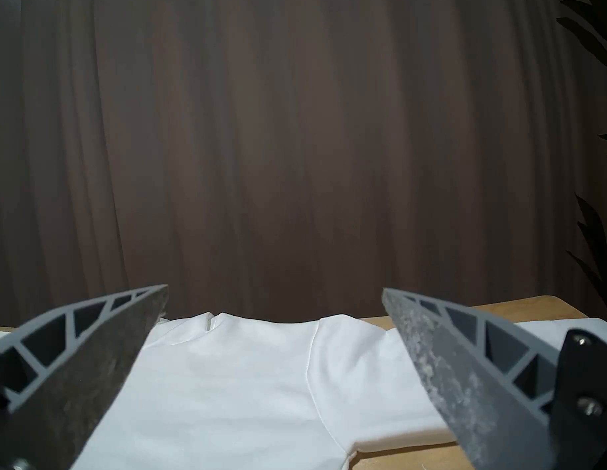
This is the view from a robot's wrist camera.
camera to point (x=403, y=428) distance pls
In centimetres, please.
approximately 25.6 cm
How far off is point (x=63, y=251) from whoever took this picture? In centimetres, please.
approximately 109.6 cm
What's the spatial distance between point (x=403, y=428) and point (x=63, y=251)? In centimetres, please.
approximately 129.2 cm
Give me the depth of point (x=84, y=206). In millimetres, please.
approximately 1053 mm
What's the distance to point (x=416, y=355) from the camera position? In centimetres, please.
approximately 9.6 cm
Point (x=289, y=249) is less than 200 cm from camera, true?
yep
